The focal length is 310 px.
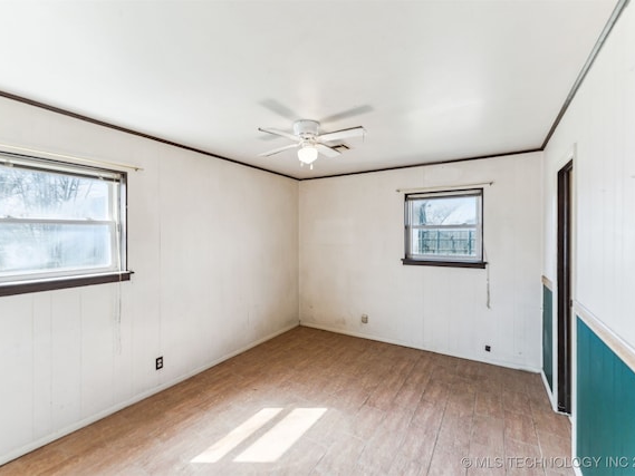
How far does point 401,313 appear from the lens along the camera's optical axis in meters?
4.27

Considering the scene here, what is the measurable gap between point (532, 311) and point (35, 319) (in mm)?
4621

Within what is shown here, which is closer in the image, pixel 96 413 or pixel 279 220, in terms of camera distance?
pixel 96 413

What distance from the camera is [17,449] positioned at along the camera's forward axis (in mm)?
2045

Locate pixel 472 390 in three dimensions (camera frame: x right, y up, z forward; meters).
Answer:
(1.50, -1.48, 3.04)

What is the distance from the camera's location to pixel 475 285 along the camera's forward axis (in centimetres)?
379

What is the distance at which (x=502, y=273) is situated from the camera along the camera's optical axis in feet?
12.0

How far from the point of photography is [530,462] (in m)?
2.10

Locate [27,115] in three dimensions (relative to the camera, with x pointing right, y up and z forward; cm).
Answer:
(-206, 87, 211)

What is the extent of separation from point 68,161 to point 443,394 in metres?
3.81

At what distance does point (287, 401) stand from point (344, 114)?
2553 mm

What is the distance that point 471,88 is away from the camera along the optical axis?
2.04 meters

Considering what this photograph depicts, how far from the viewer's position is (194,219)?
3.37m

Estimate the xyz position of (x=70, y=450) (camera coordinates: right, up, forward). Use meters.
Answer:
(-1.75, -1.51, 2.12)

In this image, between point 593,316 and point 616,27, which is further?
point 593,316

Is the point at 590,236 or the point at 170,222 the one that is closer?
the point at 590,236

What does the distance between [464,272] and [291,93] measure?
3.03 meters

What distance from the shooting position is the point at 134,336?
276cm

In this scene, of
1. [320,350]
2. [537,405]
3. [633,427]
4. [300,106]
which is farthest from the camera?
[320,350]

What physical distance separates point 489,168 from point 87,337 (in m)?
4.42

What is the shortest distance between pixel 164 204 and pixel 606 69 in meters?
3.33

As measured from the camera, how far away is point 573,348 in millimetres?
2152

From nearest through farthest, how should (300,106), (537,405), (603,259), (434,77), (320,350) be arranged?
(603,259) → (434,77) → (300,106) → (537,405) → (320,350)
